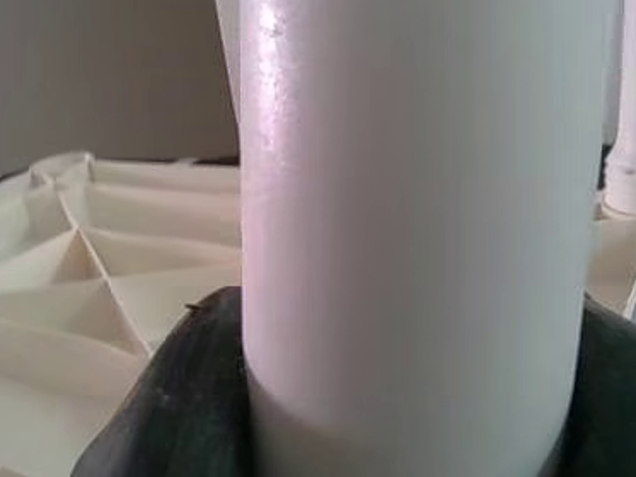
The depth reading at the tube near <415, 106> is 0.057 m.
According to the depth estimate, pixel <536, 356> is 0.062 m from the camera.
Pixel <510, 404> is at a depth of 0.061 m.
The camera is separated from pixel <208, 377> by 0.068 m.
